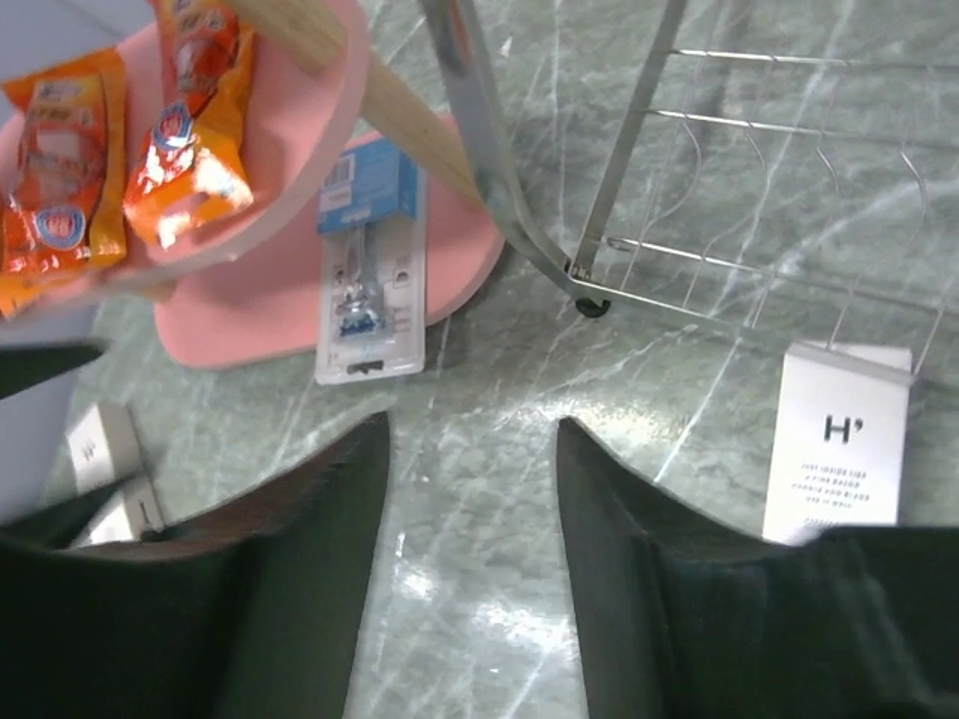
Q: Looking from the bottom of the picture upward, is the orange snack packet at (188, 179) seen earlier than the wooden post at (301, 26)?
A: yes
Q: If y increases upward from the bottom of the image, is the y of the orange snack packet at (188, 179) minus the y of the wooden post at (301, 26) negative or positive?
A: negative
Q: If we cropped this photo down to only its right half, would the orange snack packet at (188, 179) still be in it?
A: no
